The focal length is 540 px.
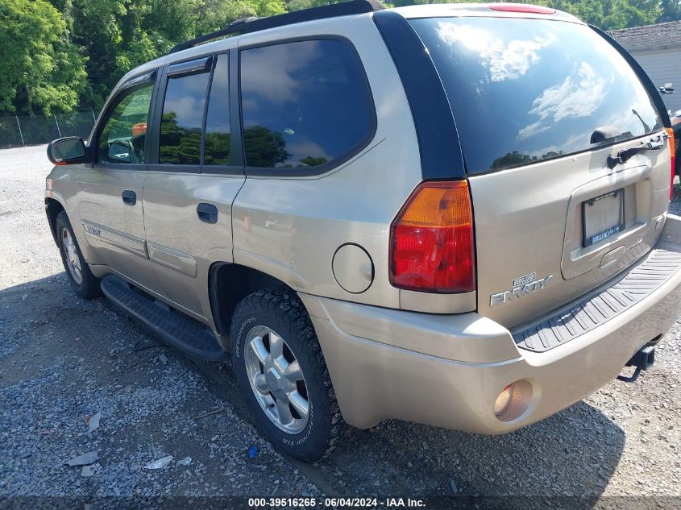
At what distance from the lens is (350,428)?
256 centimetres

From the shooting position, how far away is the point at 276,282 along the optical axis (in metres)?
2.73

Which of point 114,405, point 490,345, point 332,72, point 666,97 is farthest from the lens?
point 666,97

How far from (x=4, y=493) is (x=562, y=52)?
338cm

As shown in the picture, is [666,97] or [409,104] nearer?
[409,104]

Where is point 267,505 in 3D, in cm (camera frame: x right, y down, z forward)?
(-33, 115, 247)

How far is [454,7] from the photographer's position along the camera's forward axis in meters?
2.34

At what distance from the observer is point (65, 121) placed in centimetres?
3516

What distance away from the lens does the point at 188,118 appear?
3.13m

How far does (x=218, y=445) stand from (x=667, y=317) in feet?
7.73

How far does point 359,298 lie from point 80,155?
9.96ft

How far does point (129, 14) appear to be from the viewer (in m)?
40.1

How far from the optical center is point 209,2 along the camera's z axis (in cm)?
4244

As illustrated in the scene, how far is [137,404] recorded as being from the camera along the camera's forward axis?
3.33 metres

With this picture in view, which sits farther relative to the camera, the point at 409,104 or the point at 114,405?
the point at 114,405

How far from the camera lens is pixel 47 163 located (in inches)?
761

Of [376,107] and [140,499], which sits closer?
[376,107]

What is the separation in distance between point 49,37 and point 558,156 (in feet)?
128

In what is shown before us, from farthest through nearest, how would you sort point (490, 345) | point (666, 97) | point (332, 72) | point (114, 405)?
point (666, 97) → point (114, 405) → point (332, 72) → point (490, 345)

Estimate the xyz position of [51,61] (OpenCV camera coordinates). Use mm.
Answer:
(-18318, -12280, 34188)

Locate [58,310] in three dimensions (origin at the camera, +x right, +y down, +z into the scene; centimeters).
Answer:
(-260, 51, 496)

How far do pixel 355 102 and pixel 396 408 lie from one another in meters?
1.26

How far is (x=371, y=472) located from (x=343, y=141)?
1597 millimetres
